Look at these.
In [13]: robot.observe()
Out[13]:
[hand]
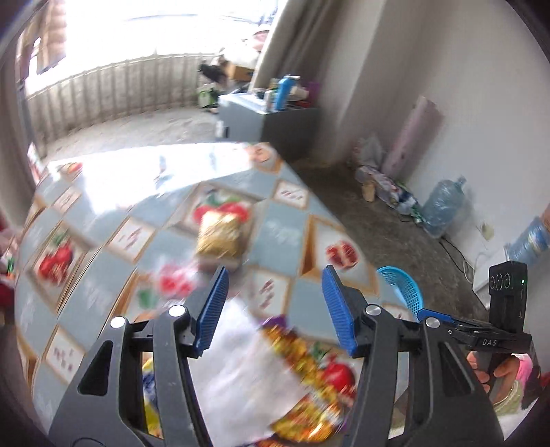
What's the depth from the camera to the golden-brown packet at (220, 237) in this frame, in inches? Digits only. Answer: 9.9
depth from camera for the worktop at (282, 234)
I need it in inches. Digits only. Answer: 12.6
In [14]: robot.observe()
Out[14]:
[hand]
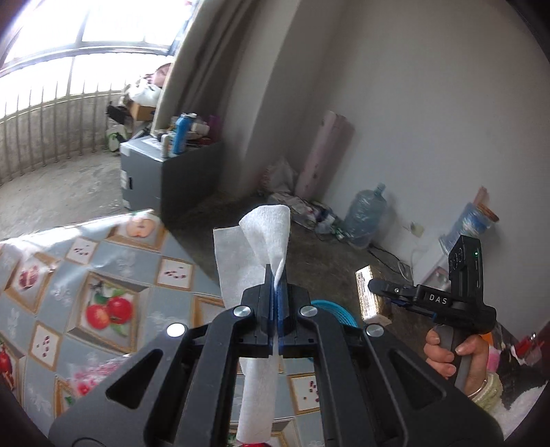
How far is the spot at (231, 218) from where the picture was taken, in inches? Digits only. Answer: 51.4
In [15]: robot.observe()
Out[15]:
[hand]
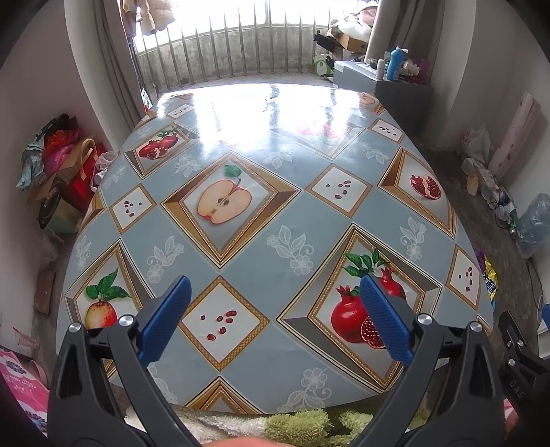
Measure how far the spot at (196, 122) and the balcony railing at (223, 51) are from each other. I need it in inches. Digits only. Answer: 79.6
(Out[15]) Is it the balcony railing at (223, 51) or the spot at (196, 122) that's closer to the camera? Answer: spot at (196, 122)
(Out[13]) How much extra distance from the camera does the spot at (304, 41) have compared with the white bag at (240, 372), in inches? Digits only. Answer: 33.4
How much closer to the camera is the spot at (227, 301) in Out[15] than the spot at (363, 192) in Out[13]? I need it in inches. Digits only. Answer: 45.7
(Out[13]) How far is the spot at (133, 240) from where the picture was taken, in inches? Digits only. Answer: 9.7
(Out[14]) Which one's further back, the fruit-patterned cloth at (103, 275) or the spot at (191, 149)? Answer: spot at (191, 149)
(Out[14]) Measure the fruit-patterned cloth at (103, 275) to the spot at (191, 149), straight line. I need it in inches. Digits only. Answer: 34.5
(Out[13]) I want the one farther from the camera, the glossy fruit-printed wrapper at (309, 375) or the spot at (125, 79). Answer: spot at (125, 79)
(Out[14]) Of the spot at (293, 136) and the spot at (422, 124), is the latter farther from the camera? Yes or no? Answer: no
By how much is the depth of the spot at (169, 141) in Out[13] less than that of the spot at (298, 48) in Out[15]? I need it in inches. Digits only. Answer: 14.4
